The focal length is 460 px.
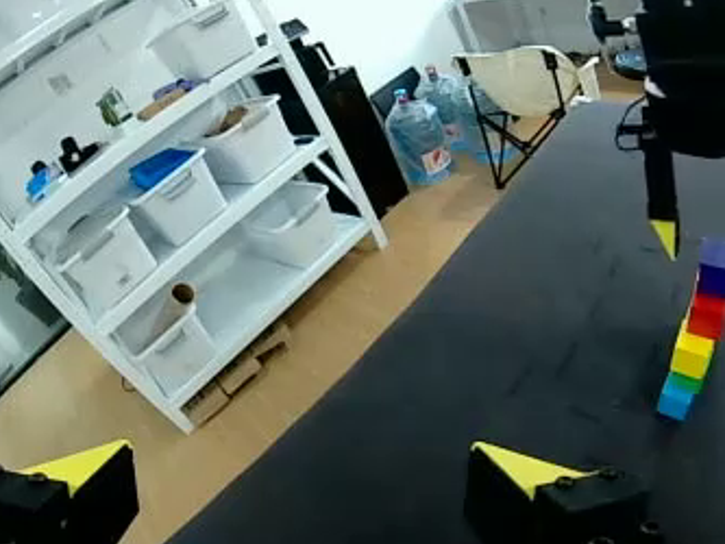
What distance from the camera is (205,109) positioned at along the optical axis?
173.6 centimetres

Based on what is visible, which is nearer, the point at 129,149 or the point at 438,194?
the point at 129,149

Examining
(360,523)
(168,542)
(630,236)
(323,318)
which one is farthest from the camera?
(323,318)

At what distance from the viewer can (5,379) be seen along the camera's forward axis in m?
2.315

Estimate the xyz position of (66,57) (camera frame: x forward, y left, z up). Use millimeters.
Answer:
(1315, 1074, 824)

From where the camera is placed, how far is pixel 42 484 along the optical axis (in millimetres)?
63

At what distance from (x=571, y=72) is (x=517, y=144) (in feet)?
1.647

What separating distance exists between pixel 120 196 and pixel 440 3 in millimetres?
2181

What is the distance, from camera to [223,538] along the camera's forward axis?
39.8cm

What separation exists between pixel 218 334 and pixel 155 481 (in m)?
0.603

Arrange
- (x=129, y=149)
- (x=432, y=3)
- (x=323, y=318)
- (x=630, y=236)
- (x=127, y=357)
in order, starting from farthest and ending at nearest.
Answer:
(x=432, y=3), (x=323, y=318), (x=127, y=357), (x=129, y=149), (x=630, y=236)

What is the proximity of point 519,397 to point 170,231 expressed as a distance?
4.063ft

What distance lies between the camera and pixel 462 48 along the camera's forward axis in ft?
8.646

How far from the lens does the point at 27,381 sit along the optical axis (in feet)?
7.390

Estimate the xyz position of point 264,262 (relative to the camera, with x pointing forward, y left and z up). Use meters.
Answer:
(1.892, 0.409, 0.042)

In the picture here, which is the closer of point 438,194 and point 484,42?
point 438,194

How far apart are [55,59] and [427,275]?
1645 millimetres

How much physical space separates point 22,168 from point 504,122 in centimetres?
190.9

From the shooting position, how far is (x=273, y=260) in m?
1.873

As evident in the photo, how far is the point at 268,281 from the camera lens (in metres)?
1.774

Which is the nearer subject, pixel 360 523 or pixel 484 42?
pixel 360 523

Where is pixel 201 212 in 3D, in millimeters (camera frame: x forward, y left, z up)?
(1407, 516, 196)

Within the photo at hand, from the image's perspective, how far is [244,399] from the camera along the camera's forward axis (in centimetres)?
156.3
